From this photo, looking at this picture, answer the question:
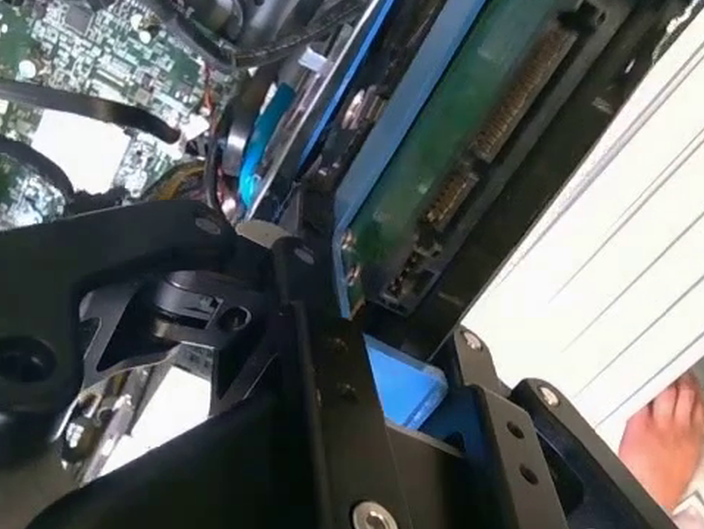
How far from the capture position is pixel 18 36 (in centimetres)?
28.8

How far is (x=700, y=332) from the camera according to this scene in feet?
1.41

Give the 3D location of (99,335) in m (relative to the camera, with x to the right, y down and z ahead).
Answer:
(-0.042, 0.012, 0.094)

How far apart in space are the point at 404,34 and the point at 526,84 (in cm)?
6.5

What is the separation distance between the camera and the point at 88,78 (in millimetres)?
300

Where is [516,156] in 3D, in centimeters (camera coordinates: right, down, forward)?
(3.2, -2.1, 11.3)

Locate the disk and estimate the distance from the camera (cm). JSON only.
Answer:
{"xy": [476, 138], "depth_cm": 11.4}

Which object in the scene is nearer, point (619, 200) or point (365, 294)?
point (365, 294)

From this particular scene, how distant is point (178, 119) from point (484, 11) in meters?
0.23

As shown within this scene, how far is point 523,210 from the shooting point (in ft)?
0.38

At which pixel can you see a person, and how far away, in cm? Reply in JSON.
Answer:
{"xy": [669, 438], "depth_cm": 48.3}

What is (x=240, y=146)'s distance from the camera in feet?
0.72

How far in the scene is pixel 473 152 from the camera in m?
0.12

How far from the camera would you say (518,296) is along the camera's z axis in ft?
1.33

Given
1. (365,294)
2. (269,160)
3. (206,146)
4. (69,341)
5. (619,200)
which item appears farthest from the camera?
(619,200)

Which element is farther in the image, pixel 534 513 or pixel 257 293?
pixel 257 293

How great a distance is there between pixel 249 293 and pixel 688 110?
337 millimetres

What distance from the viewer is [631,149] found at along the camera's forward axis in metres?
0.36

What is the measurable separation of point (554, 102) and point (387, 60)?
0.236 ft
